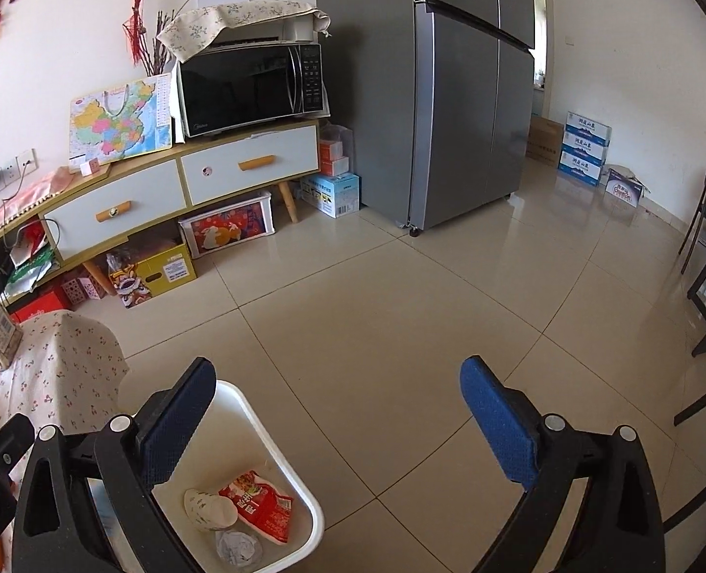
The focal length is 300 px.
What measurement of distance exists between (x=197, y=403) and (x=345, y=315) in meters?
0.689

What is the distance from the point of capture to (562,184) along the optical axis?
5.663 feet

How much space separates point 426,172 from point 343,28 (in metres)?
0.650

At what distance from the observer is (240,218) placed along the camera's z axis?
3.295ft

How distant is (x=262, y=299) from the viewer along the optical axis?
82.2 cm

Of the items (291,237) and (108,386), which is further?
(291,237)

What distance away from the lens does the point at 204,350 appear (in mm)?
673

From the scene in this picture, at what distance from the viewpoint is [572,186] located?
1.737 metres

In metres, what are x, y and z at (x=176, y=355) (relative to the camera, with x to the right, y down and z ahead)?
(-0.441, 0.177, 0.654)

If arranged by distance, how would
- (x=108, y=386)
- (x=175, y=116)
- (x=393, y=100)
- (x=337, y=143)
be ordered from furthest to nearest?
(x=337, y=143)
(x=393, y=100)
(x=175, y=116)
(x=108, y=386)

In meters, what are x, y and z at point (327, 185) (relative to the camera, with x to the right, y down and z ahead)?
(-0.098, -0.397, 1.137)

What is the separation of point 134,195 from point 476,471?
109.7 cm

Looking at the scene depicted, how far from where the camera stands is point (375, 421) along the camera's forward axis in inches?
21.61

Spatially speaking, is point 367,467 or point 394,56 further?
point 394,56

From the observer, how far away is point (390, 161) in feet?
3.243

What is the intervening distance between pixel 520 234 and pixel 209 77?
126.1 centimetres

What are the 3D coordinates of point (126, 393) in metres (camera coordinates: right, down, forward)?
(-0.544, 0.266, 0.547)

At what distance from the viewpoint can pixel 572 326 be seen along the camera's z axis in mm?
715

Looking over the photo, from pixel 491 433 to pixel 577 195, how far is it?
221.4cm

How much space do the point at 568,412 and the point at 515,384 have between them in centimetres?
15.7

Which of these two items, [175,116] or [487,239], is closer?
[175,116]

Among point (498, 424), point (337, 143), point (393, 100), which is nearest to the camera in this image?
point (498, 424)

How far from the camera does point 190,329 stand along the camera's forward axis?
72.2cm
